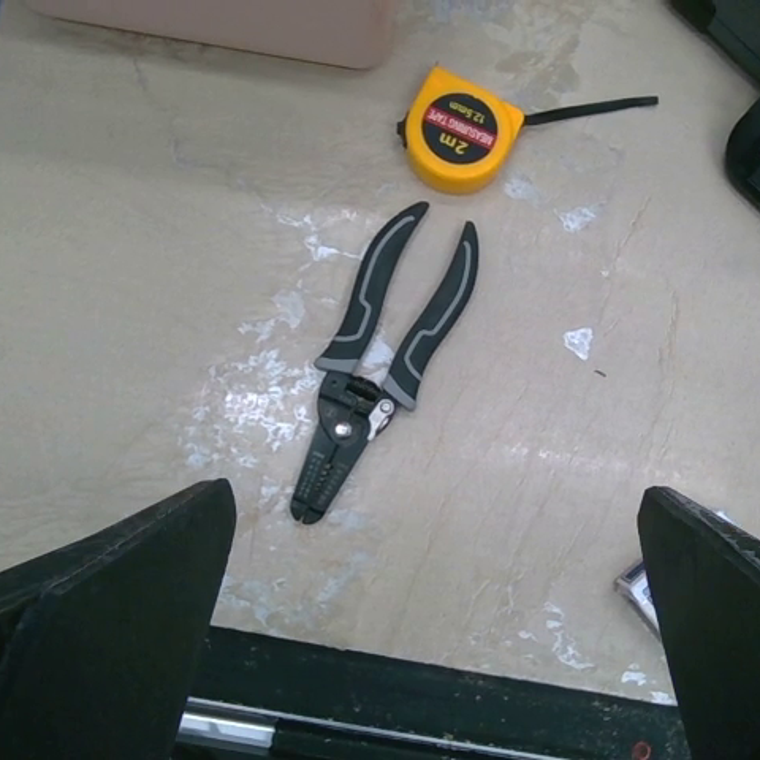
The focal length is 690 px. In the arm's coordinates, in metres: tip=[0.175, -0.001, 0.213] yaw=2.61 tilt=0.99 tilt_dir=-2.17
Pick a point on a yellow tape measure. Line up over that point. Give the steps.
Yellow tape measure: at (458, 130)
Going straight down, the gripper lands at: (407, 487)
Offset right in the picture ~ 0.022 m
Offset up in the picture ~ 0.186 m
Picture right, in the arm's axes = (cos(yaw), sin(yaw)) = (cos(2.61), sin(2.61)) = (-0.862, 0.507)
Picture up, in the arm's axes = (-sin(yaw), cos(yaw)) = (-0.507, -0.862)
Move = offset right * picture right + offset up * picture up = 0.022 * (-0.862, 0.507) + 0.186 * (-0.507, -0.862) = (-0.113, -0.149) m
Goal = tip + move = (0.175, -0.001) + (-0.113, -0.149) = (0.062, -0.150) m
Length of the move = sqrt((-0.113)**2 + (-0.149)**2) = 0.187 m
Lined up already (within 0.02 m)? 0.187 >= 0.02, so no
